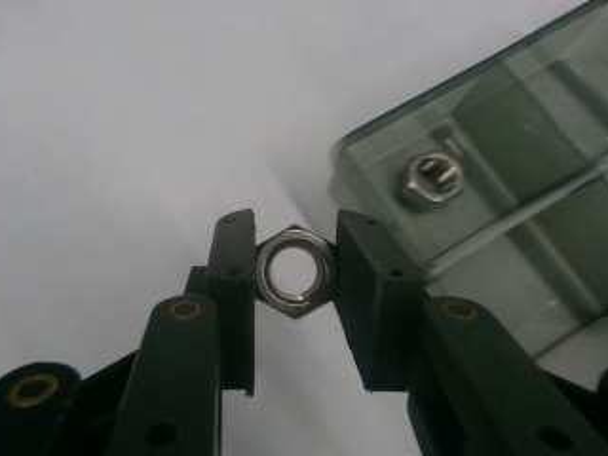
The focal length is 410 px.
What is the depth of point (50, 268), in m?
0.163
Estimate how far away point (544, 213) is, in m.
0.155
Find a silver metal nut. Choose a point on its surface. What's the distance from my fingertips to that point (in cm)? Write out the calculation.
Where the fingertips would meet: pixel (290, 251), depth ≈ 11.2 cm
Silver metal nut: pixel (436, 175), depth ≈ 16.3 cm
Ahead = object depth - fingertip depth = 16.3 - 11.2 = 5.1 cm
Right of the fingertips ≈ 6.2 cm
Down from the fingertips ≈ -2.7 cm
Total distance = √(ahead² + right² + down²) = √(5.1² + 6.2² + (-2.7)²) = 8.5 cm
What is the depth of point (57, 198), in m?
0.170
